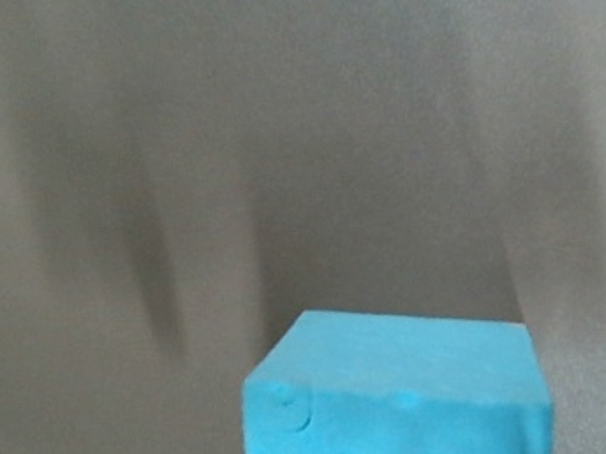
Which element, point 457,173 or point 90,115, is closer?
point 457,173

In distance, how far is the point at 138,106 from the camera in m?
0.196

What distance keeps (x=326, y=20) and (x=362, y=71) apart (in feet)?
0.052

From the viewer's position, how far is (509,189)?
0.575 ft

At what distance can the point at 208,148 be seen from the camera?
0.193m

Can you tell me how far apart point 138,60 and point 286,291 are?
0.245 feet

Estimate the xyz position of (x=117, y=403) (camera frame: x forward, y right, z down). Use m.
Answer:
(0.211, -0.055, 0.053)

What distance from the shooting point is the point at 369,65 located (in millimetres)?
179

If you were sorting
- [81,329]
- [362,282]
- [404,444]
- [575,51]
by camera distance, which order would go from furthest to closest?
[81,329]
[362,282]
[575,51]
[404,444]

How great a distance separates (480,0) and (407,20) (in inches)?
0.74

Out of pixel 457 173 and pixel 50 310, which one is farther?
pixel 50 310

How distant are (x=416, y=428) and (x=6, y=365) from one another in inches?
5.60

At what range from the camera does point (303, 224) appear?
7.46 inches

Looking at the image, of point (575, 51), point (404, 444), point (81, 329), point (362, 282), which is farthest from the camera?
point (81, 329)

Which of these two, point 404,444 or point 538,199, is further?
point 538,199

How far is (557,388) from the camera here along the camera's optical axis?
0.179m

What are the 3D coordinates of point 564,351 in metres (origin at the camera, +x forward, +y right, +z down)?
(0.178, 0.071, 0.034)

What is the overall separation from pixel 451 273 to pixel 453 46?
60 millimetres

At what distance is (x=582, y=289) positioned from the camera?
174 mm

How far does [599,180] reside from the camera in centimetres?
16.9

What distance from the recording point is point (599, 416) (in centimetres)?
17.8

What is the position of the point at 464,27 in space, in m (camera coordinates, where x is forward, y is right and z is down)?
(0.172, 0.041, -0.051)
